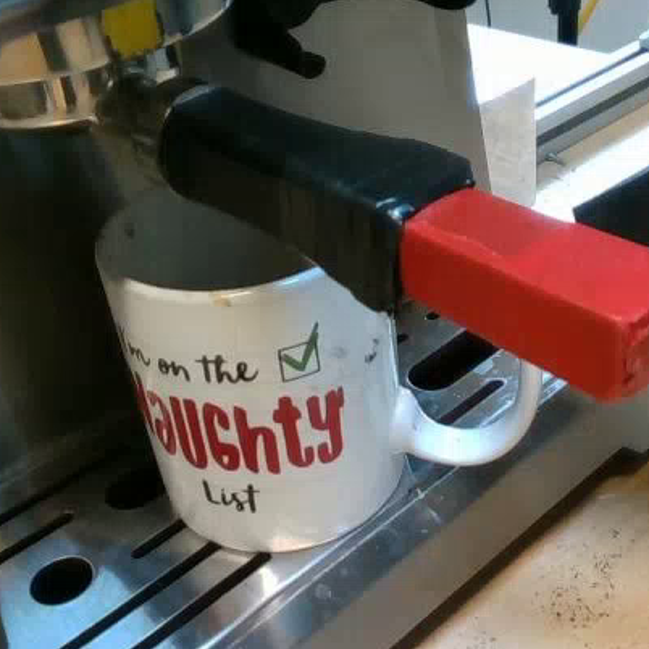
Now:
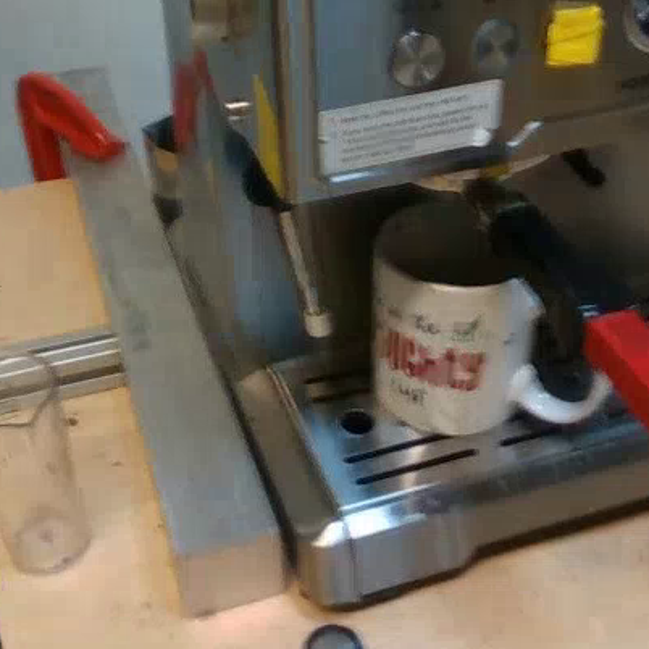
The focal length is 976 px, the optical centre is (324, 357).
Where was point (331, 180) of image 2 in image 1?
out of view
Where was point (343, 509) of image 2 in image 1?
out of view
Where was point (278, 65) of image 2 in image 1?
out of view
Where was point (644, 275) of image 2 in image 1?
hidden
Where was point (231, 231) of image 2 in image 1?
out of view
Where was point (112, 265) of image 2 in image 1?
out of view
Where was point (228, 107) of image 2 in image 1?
out of view
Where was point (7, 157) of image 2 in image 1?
out of view
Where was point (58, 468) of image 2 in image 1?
out of view
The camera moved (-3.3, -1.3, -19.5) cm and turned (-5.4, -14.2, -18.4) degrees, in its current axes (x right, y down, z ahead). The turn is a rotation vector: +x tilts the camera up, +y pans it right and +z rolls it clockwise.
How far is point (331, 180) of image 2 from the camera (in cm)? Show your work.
Same point in image 1: out of view, so can't triangulate
Depth by eye ~ 35.6 cm
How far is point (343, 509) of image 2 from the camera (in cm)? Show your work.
Same point in image 1: out of view, so can't triangulate
Depth by eye ~ 46.2 cm
